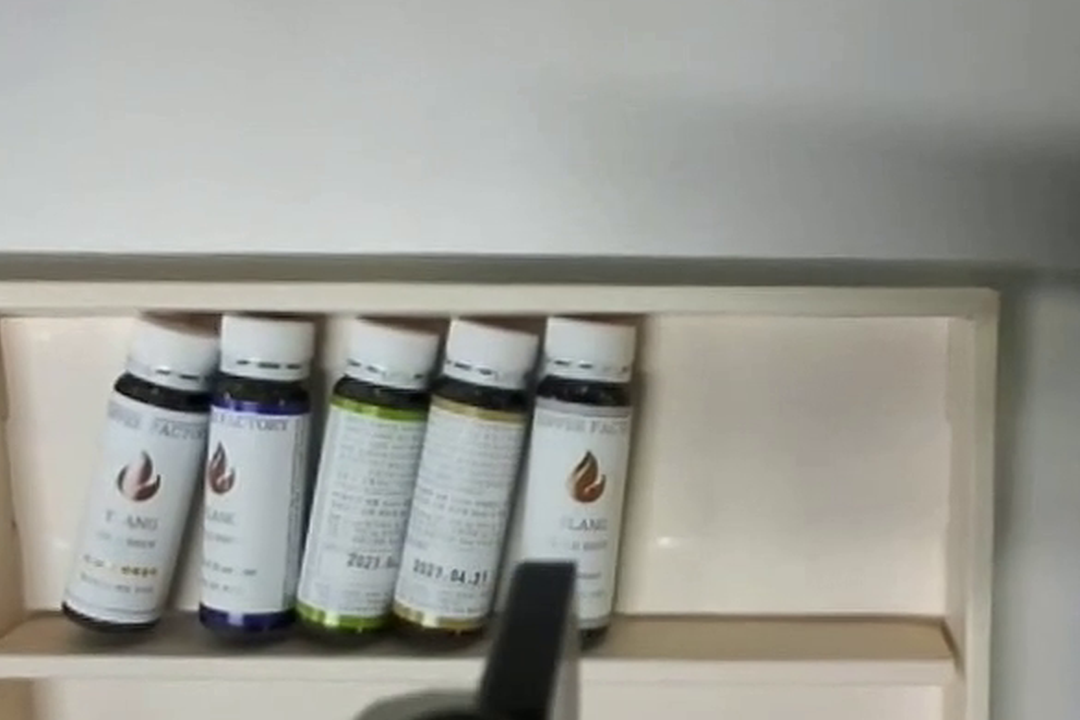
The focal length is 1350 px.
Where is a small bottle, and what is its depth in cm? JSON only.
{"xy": [157, 410], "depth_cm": 33.0}
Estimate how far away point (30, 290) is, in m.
0.322
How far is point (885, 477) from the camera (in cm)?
34.9
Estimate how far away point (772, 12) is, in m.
0.331
